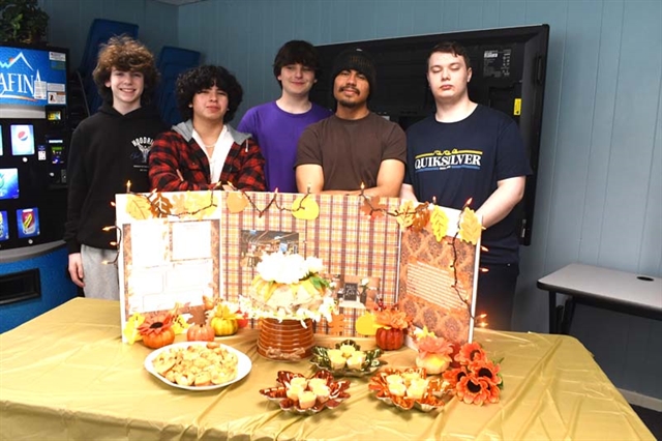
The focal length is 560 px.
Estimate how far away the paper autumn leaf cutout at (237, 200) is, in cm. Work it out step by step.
Endpoints: (225, 202), (248, 202)
Real size ≈ 7.1 cm
Apparent size = 248 - 225 = 23 px
Distance from the camera = focal length · real size / apparent size = 560 · 7.1 / 23 = 172.9 cm
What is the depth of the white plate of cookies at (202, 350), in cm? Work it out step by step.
Endpoints: (144, 366), (252, 366)
Real size ≈ 28.0 cm
Apparent size = 252 - 144 = 108 px
Distance from the camera = focal length · real size / apparent size = 560 · 28.0 / 108 = 145.2 cm
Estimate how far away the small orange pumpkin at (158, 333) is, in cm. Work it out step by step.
Endpoints: (138, 330), (173, 330)
Real size ≈ 10.3 cm
Apparent size = 173 - 138 = 35 px
Distance from the camera = focal length · real size / apparent size = 560 · 10.3 / 35 = 164.8 cm
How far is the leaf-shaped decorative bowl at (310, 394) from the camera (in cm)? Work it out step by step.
Endpoints: (259, 391), (348, 391)
Real size ≈ 21.0 cm
Apparent size = 348 - 259 = 89 px
Distance from the camera = focal length · real size / apparent size = 560 · 21.0 / 89 = 132.1 cm
